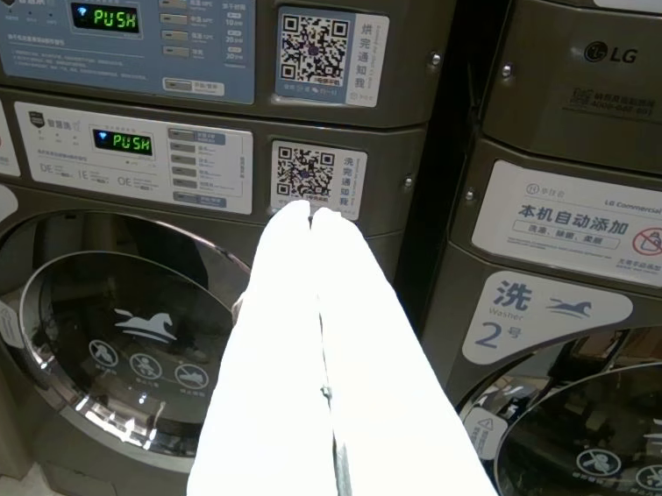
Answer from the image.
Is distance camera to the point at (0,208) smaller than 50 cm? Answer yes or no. no
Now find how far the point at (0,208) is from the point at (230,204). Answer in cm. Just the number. 32.3
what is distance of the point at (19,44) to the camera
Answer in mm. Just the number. 565
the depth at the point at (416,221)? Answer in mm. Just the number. 720
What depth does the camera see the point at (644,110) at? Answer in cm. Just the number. 52.4
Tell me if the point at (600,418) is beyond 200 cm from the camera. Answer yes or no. no
